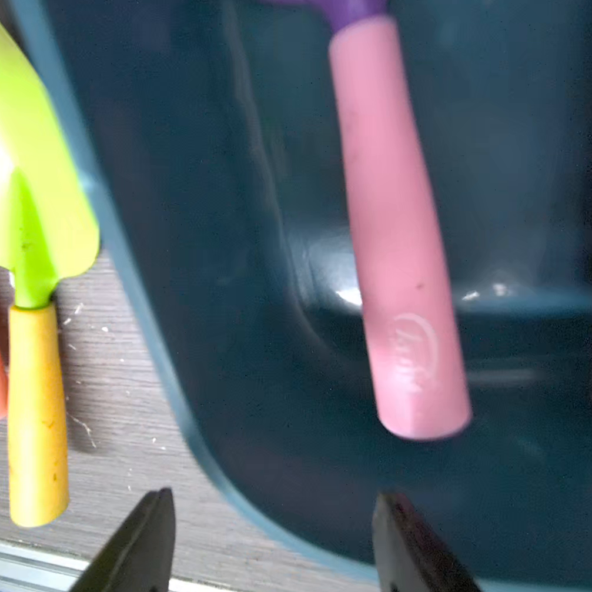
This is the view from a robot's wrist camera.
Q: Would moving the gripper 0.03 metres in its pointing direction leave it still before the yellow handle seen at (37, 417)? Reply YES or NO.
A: YES
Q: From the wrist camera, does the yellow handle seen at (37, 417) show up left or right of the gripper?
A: left
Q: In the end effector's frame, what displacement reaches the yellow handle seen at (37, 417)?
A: 0.111 metres left; 0.041 metres down; 0.070 metres forward
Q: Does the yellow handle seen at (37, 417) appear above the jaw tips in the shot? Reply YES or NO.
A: YES
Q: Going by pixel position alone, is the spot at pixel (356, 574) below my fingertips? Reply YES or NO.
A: YES
